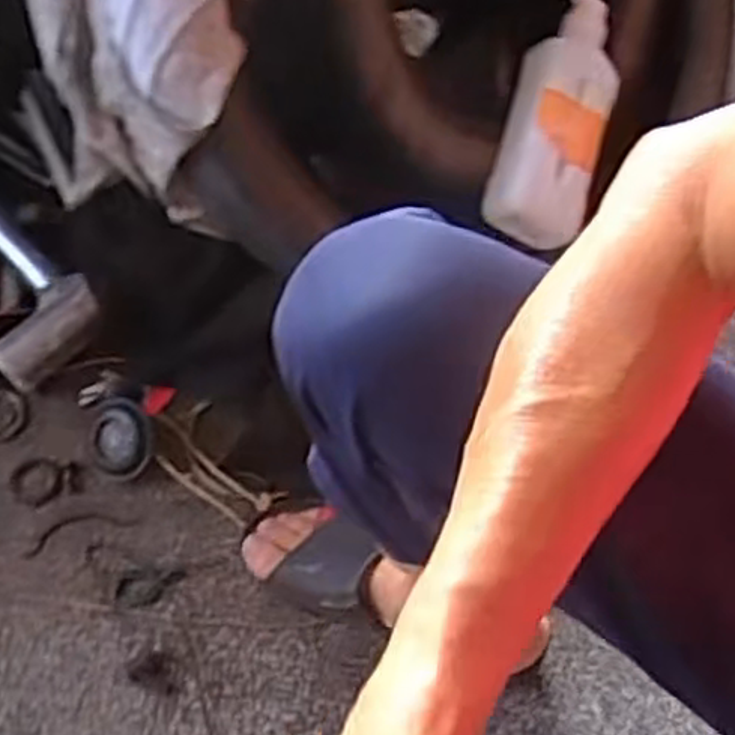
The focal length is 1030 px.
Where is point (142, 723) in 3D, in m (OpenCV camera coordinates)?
(-0.160, 0.256, 0.724)

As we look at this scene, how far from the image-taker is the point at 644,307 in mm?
325

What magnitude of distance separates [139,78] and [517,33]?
43.0 centimetres

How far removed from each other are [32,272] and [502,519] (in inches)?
25.33

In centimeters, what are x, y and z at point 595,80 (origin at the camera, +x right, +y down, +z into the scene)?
(19.0, -23.5, 85.9)

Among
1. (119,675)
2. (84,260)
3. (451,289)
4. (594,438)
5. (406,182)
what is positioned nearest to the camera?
(594,438)

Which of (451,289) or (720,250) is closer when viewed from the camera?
(720,250)

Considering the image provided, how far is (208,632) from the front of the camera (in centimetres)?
75.7

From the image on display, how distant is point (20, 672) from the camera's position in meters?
0.743

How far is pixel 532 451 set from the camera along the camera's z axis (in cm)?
31.1

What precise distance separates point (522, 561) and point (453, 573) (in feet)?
0.072

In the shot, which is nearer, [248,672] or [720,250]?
[720,250]

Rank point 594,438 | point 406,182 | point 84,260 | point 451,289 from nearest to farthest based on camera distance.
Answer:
point 594,438
point 451,289
point 84,260
point 406,182

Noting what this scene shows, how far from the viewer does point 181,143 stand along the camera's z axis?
674mm

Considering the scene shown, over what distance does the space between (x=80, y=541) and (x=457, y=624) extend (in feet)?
1.850

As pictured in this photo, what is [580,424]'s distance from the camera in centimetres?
31.5

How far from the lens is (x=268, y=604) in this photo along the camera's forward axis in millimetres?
765

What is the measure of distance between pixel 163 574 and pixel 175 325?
199 mm

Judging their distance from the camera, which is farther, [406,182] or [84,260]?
[406,182]

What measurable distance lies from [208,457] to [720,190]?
56.2cm

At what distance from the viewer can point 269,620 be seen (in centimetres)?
76.1

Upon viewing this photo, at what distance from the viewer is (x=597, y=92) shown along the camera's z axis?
855 mm

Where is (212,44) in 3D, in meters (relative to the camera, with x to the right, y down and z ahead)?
(-0.096, -0.202, 0.670)
